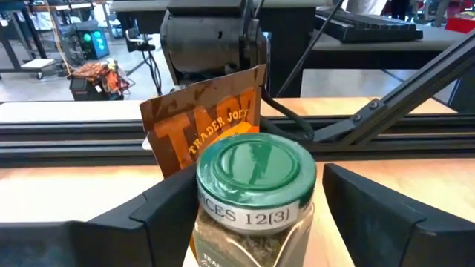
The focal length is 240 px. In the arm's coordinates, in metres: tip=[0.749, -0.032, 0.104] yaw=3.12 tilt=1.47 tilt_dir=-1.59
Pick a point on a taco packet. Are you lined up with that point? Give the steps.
Taco packet: pixel (204, 127)
Spot straight below the gripper: (261, 177)
Error right in the image ≈ -0.029 m
Error up in the image ≈ 0.025 m
Image right, in the arm's axes = (cos(yaw), sin(yaw)) = (cos(3.12), sin(3.12)) = (-1.000, 0.022)
Image up, in the arm's axes = (-sin(yaw), cos(yaw)) = (-0.022, -1.000)
Move = error right × image right + error up × image up = -0.029 × (-1.000, 0.022) + 0.025 × (-0.022, -1.000) = (0.028, -0.026) m
Target = tip + move = (0.749, -0.032) + (0.028, -0.026) = (0.777, -0.058) m
Distance to move = √(0.028² + (-0.026)²) = 0.038 m
Lined up (within 0.02 m)? 0.038 ≥ 0.02, so no
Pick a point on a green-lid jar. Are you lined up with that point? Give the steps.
Green-lid jar: pixel (255, 194)
Spot straight below the gripper: (261, 177)
Error right in the image ≈ -0.004 m
Error up in the image ≈ -0.028 m
Image right, in the arm's axes = (cos(yaw), sin(yaw)) = (cos(3.12), sin(3.12)) = (-1.000, 0.022)
Image up, in the arm's axes = (-sin(yaw), cos(yaw)) = (-0.022, -1.000)
Move = error right × image right + error up × image up = -0.004 × (-1.000, 0.022) + (-0.028) × (-0.022, -1.000) = (0.005, 0.028) m
Target = tip + move = (0.749, -0.032) + (0.005, 0.028) = (0.754, -0.004) m
Distance to move = √(0.005² + 0.028²) = 0.028 m
Lined up (within 0.02 m)? 0.028 ≥ 0.02, so no
